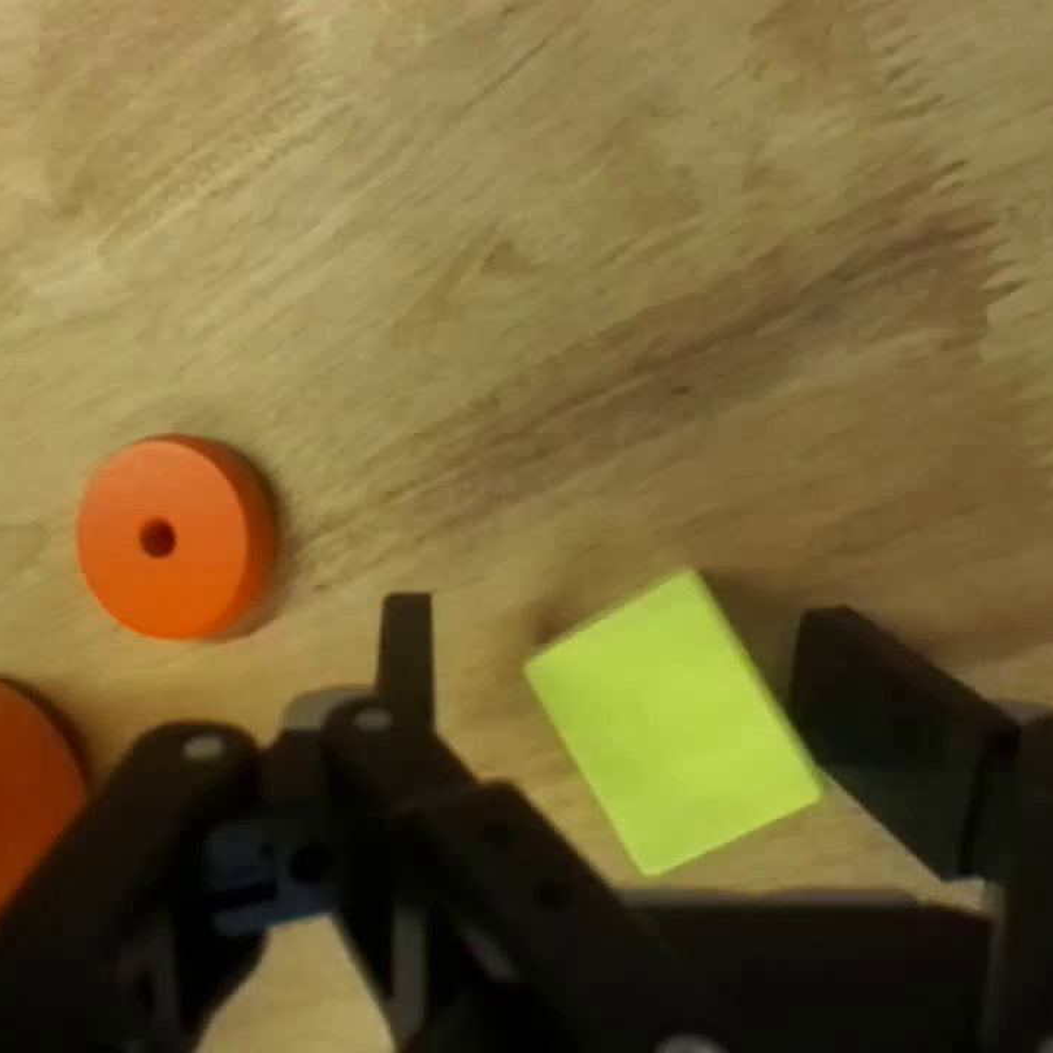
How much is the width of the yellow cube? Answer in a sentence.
From the image, the width of the yellow cube is estimated at 2.9 centimeters.
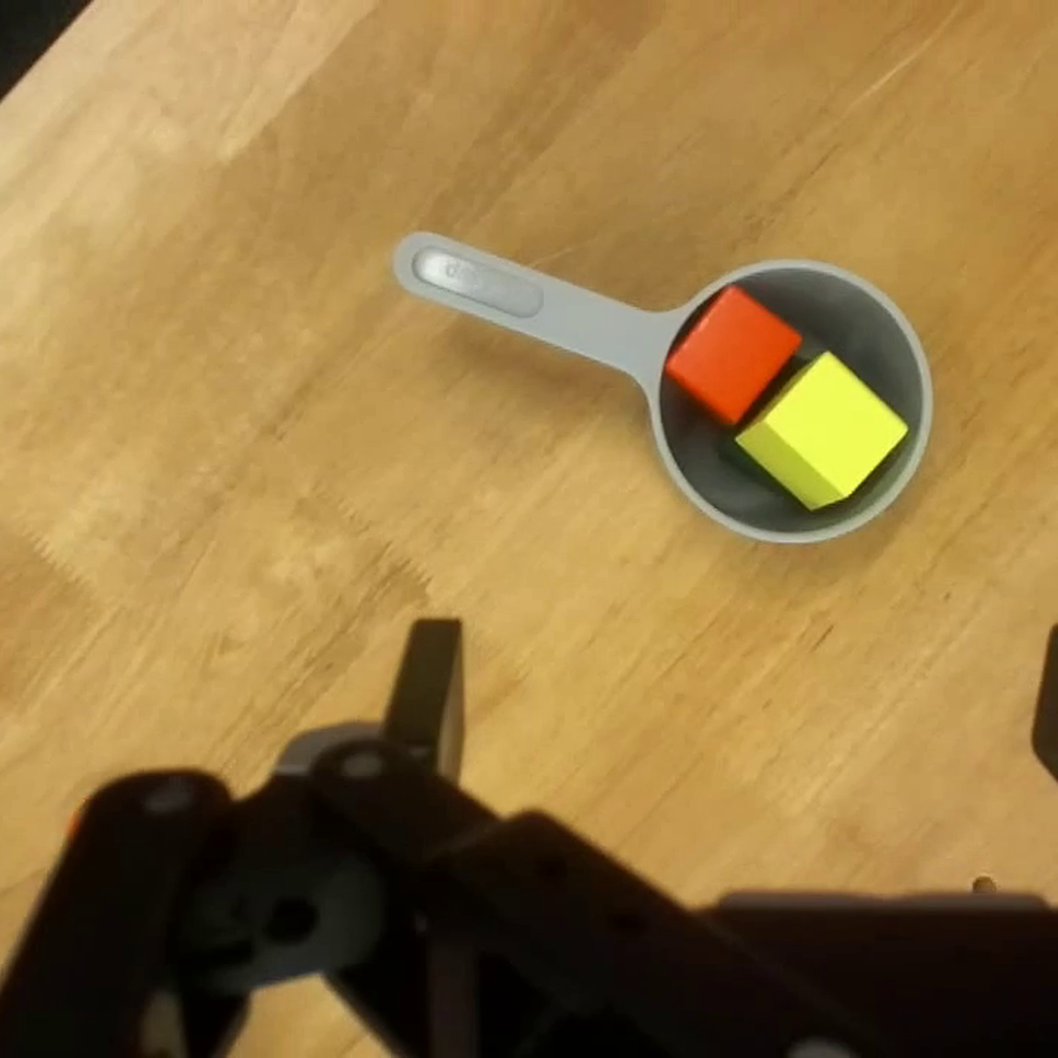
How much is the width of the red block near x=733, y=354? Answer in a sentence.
From the image, the width of the red block near x=733, y=354 is estimated at 3.0 centimeters.
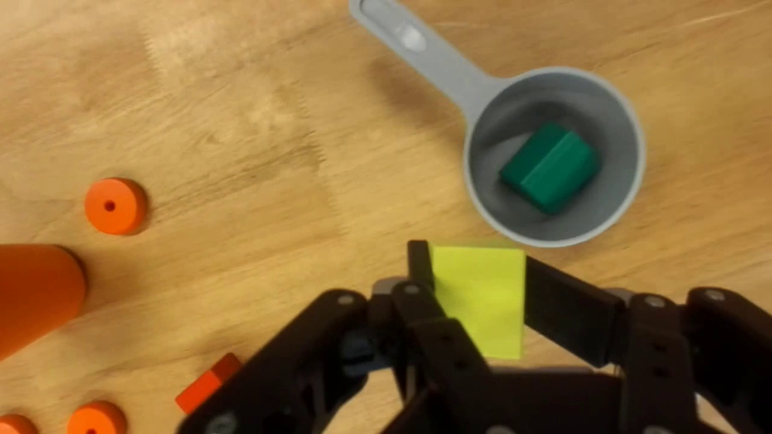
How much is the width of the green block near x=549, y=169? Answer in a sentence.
From the image, the width of the green block near x=549, y=169 is estimated at 4.3 centimeters.
